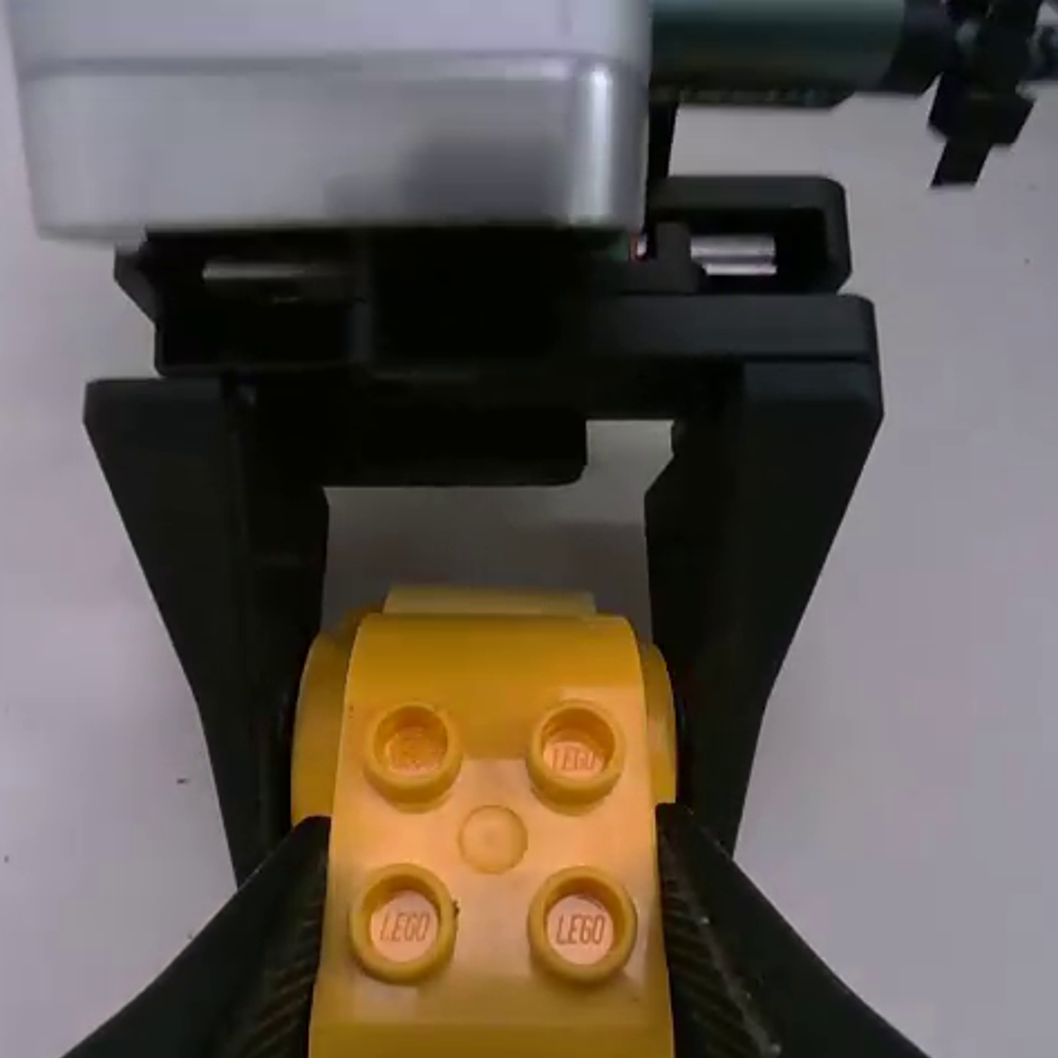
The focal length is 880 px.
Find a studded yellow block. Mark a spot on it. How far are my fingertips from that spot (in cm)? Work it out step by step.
Where the fingertips would meet: at (493, 862), depth ≈ 9.5 cm
Studded yellow block: at (486, 732), depth ≈ 8.8 cm
Forward = object depth − fingertip depth = 8.8 − 9.5 = -0.7 cm
Right of the fingertips ≈ -0.1 cm
Down from the fingertips ≈ -1.6 cm
Total distance = √(forward² + right² + down²) = √((-0.7)² + (-0.1)² + (-1.6)²) = 1.7 cm
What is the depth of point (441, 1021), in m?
0.07
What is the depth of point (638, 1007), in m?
0.07
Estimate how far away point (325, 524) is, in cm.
16.5
